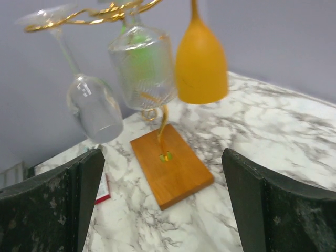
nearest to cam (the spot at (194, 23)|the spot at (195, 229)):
The spot at (194, 23).
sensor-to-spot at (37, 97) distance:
0.54 metres.
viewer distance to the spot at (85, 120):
0.28 metres.
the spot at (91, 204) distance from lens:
0.13 metres.
